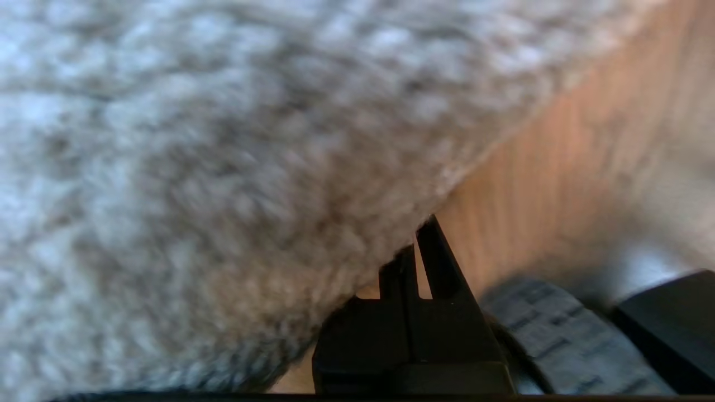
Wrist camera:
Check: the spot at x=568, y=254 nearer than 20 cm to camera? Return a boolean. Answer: False
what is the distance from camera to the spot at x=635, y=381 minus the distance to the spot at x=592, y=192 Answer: -6.8 cm.
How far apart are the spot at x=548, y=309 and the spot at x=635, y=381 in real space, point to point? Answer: 5.9 cm.
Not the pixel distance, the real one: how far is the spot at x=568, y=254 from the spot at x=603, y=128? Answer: 13.4 cm.
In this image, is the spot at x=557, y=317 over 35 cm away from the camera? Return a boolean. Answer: False
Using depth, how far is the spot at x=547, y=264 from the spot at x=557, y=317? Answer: 7.6 cm.
